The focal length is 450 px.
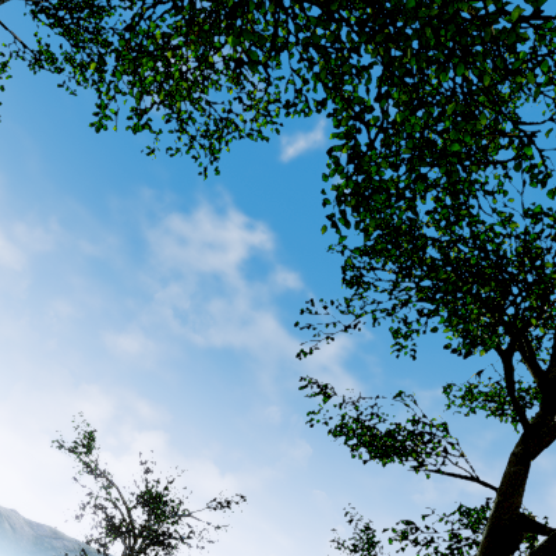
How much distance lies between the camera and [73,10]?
1115 inches

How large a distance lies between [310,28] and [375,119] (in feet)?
21.7

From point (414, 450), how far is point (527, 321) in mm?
4833

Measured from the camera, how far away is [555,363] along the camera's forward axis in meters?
11.4

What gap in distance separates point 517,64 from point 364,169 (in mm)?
3090

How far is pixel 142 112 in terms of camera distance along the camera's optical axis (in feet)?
47.5

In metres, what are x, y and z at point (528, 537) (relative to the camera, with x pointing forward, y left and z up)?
(15.05, -8.98, -9.30)

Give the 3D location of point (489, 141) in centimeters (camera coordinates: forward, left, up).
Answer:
(937, -437, 274)

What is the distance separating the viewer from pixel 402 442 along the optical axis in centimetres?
1253

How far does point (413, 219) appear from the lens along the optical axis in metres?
8.62

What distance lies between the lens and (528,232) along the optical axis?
913cm

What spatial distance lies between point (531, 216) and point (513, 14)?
10.9ft

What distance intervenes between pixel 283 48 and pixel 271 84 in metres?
1.55

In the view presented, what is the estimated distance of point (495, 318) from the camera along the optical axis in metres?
10.8

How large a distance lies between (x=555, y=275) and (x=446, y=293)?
2128 millimetres

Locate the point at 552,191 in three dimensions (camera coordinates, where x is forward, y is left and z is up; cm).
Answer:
(795, -486, 147)

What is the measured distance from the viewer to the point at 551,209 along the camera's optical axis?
8687mm

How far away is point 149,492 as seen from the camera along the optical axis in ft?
95.8
